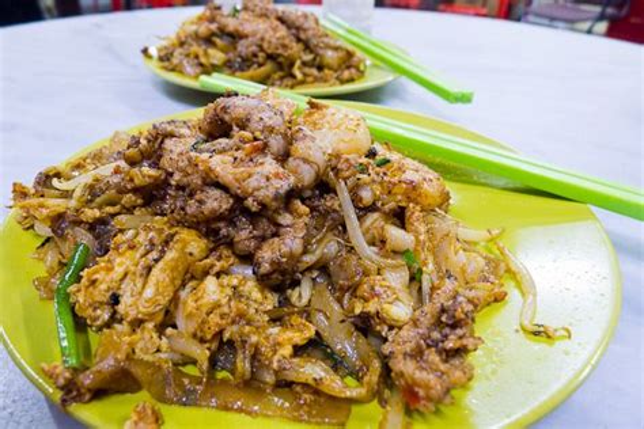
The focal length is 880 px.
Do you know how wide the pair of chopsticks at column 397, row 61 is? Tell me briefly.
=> 1.7 centimeters, roughly.
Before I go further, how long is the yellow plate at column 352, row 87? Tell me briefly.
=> Best guess, 22.6 centimeters.
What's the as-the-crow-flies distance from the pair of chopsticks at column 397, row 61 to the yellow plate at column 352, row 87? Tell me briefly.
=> Estimated: 4.5 centimeters.
